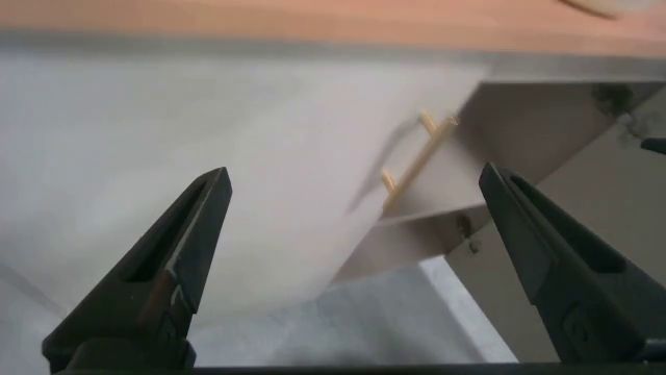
closer: the spot at (81, 101) or the spot at (630, 70)	spot at (81, 101)
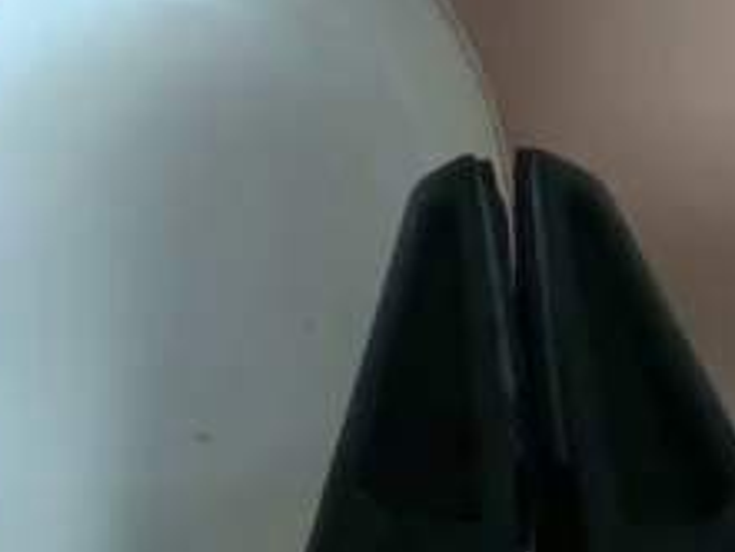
closer: the spot at (507, 51) or the spot at (24, 280)	spot at (24, 280)
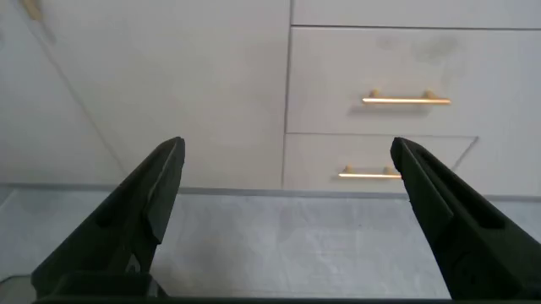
closer: the spot at (504, 42) or the spot at (385, 263)	spot at (504, 42)
